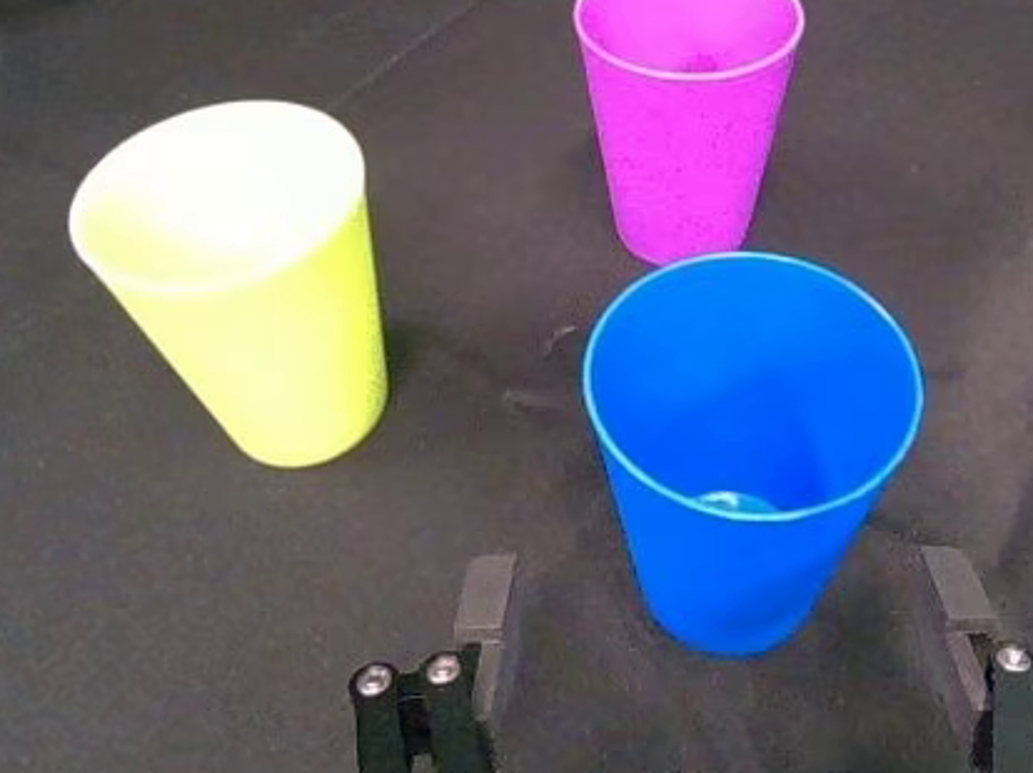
is the yellow-green cup at (223, 220) thinner than 10 cm across Answer: yep
Depth to the yellow-green cup at (223, 220), please. (in cm) Answer: 24.8 cm
Measure longest side of the yellow-green cup at (223, 220). (in cm) Answer: 9.1 cm
How far away from the viewer does the blue cup at (754, 387) sit? (in cm) Answer: 23.4 cm
